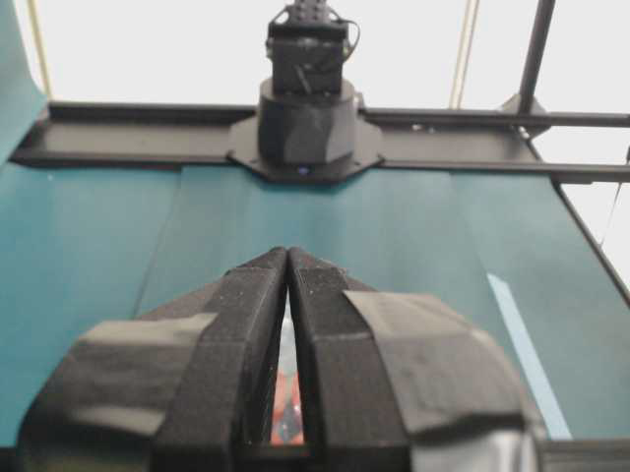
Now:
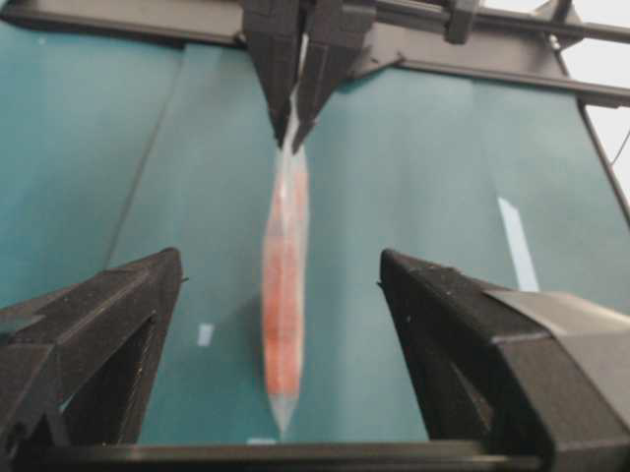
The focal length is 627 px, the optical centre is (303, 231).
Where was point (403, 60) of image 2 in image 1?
[383, 161]
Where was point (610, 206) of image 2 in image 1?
[596, 271]
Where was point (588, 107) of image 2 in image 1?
[563, 186]
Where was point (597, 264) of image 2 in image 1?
[590, 325]
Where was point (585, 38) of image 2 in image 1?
[552, 126]
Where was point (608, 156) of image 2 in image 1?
[589, 228]
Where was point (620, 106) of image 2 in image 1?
[593, 181]
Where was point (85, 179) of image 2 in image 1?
[93, 294]
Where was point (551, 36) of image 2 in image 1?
[520, 128]
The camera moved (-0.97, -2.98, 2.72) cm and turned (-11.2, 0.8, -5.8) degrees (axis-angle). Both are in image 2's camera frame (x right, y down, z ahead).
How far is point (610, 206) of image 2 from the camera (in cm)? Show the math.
Same point in image 1: (596, 271)
Lens distortion: small
With the camera's turn undone = (596, 271) rotated by (11.2, -0.8, 5.8) degrees = (587, 177)
Shift in y = 177 - 206 = -29 px
Pixels from centre = 177 - 231 = -54 px
Depth = (focal length * move down - pixels from centre * move ahead) / shift = (627 * (-2.98) - (-54) * 2.72) / (-29) = (-1868.46 - (-146.88)) / (-29) = -1721.58 / (-29) = 59.4 cm
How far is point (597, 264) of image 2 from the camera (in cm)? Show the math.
Same point in image 1: (590, 325)
Lens distortion: small
With the camera's turn undone = (590, 325) rotated by (11.2, -0.8, 5.8) degrees = (571, 229)
Shift in y = 229 - 264 = -35 px
Pixels from centre = 229 - 231 = -2 px
Depth = (focal length * move down - pixels from centre * move ahead) / shift = (627 * (-2.98) - (-2) * 2.72) / (-35) = (-1868.46 - (-5.44)) / (-35) = -1863.02 / (-35) = 53.2 cm
